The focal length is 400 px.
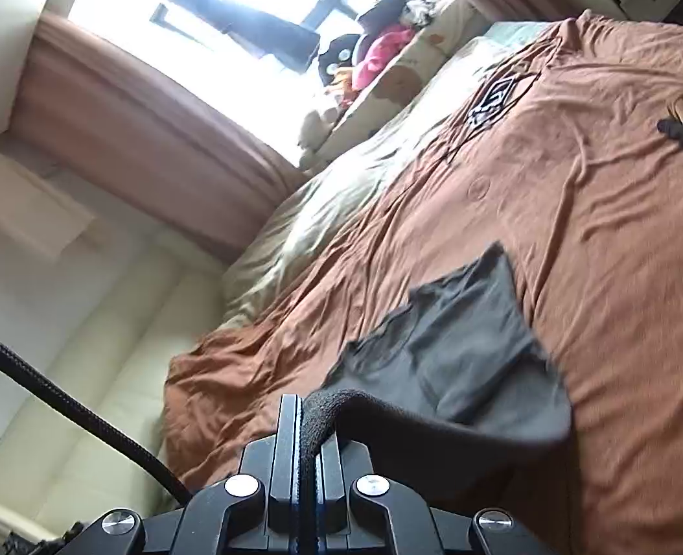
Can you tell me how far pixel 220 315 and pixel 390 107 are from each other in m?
1.260

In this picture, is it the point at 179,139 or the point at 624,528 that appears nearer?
the point at 624,528

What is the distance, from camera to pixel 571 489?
0.728ft

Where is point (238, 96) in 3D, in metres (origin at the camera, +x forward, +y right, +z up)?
(2.103, -0.560, 1.033)

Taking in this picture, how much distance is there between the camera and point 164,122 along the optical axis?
5.736ft

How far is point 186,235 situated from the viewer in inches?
83.83

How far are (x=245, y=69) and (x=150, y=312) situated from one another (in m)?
1.497

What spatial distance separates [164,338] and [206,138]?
3.127 feet

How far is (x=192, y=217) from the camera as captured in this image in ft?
6.718

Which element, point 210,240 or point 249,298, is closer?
point 249,298

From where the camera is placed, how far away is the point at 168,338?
1718 mm

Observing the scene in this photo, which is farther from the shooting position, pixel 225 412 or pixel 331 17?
pixel 331 17

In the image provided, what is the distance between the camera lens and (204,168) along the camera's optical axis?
1.883 meters

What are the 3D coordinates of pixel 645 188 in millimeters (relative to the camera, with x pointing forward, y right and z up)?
(307, 293, 92)

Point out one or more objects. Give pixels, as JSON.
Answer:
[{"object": "bedspread", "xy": [665, 290]}]

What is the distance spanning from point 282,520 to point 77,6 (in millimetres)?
2613

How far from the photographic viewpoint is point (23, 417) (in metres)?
1.079

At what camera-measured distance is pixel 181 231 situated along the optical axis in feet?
6.965
